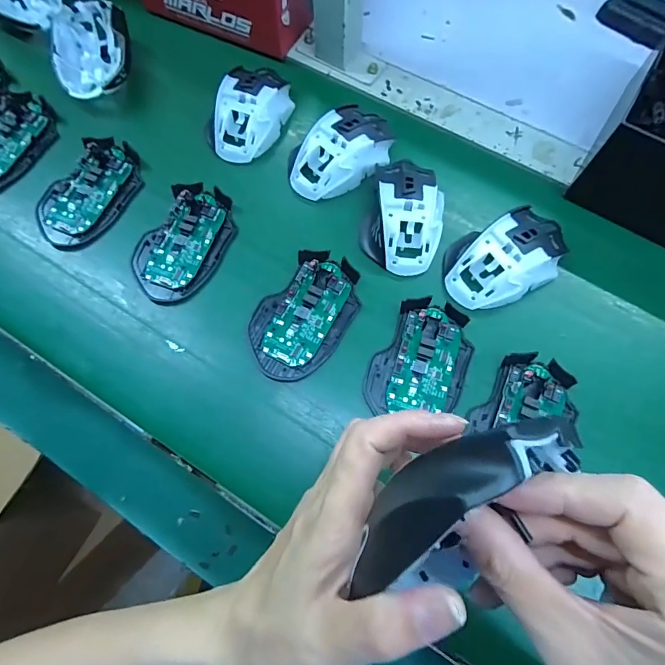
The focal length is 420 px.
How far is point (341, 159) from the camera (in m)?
0.391
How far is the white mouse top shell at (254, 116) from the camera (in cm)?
42.1
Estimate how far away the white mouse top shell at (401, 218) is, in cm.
37.8
